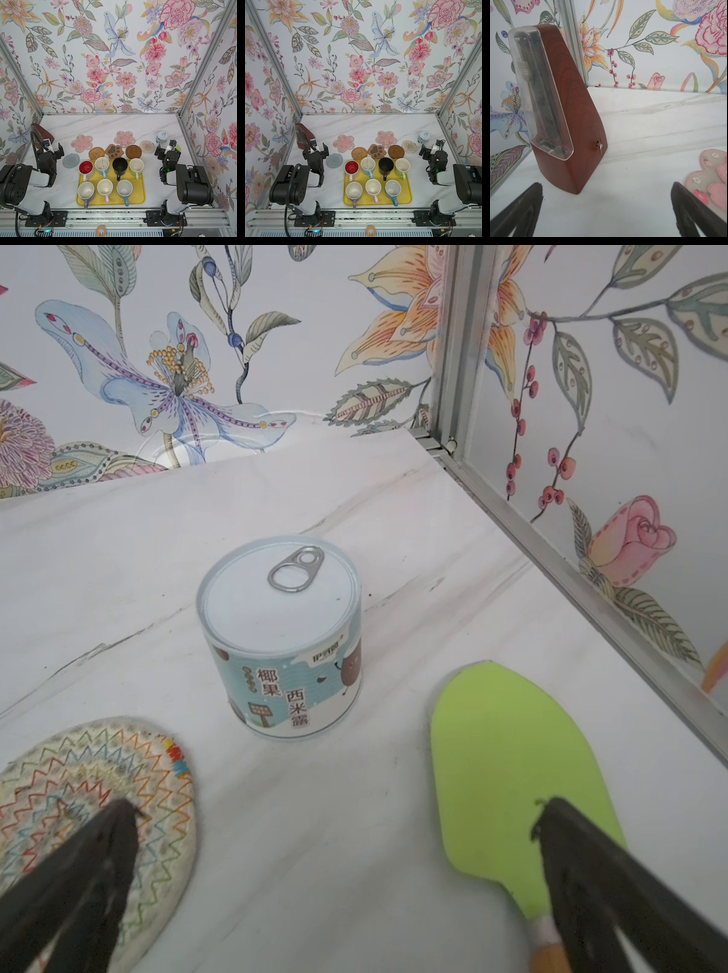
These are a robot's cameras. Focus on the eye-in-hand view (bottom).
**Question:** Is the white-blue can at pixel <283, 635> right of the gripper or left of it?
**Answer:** left

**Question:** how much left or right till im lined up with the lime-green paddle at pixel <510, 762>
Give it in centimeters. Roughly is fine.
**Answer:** 8 cm to the right

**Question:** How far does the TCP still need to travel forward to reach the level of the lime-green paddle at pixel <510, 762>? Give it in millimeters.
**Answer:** 66 mm

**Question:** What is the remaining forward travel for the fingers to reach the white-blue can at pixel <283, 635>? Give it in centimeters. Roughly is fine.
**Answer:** 8 cm

